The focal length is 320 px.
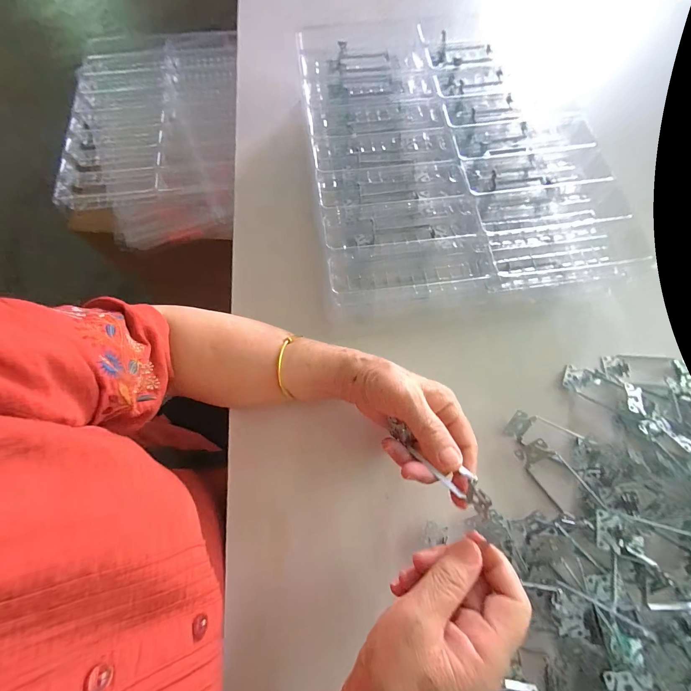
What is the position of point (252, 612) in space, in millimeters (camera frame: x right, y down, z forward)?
(-90, 260, 310)

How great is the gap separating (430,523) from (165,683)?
0.764 ft

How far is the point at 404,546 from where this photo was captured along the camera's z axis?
1.037ft

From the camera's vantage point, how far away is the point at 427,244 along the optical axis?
357 millimetres

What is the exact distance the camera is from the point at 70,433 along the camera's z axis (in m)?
0.197

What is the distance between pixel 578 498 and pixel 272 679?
340mm

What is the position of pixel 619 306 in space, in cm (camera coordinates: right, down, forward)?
(32.6, -4.6, 37.9)

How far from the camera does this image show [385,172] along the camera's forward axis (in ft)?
1.274

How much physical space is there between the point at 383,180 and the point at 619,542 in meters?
0.443

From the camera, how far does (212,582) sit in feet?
0.800

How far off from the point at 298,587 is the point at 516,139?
1.903 feet

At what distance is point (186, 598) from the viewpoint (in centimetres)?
21.6

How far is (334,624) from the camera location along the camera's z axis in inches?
11.65

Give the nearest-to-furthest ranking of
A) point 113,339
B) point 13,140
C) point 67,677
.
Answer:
point 67,677 → point 113,339 → point 13,140

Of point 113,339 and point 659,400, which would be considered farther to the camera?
point 659,400

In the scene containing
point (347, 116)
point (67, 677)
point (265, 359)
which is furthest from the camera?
point (347, 116)

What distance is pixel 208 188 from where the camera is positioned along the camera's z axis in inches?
22.19

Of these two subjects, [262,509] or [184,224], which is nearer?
[262,509]

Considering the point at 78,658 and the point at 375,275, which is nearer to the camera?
the point at 78,658

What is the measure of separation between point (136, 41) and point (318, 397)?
0.911 m

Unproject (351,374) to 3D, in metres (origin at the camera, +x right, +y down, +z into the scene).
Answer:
(0.006, 0.028, 0.311)

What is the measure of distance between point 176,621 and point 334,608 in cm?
15.4

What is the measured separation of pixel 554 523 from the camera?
30.7 centimetres
